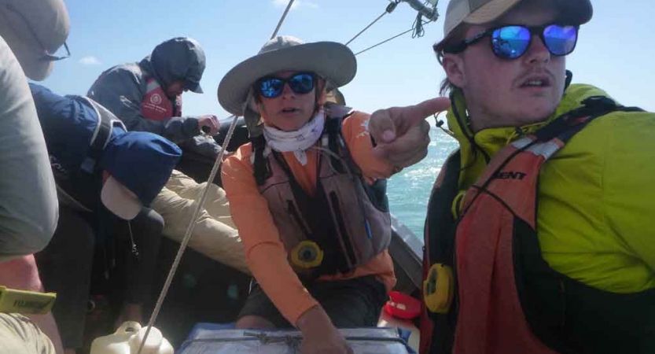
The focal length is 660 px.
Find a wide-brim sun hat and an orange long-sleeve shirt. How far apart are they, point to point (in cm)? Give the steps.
Wide-brim sun hat: pixel (287, 60), depth ≈ 164.6 cm
Orange long-sleeve shirt: pixel (267, 233), depth ≈ 159.1 cm
Offset in the image plane ≈ 42.8 cm
Depth offset = 164.6 − 159.1 = 5.5 cm
Distance = √(offset in the image plane² + depth offset²) = √(42.8² + 5.5²) = 43.2 cm
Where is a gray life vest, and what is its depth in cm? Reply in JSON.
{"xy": [328, 212], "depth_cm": 165.6}
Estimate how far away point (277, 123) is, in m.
1.679
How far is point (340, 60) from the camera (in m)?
1.728
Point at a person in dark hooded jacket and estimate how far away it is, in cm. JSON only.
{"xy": [164, 118], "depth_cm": 312.2}
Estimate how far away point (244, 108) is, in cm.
178.3
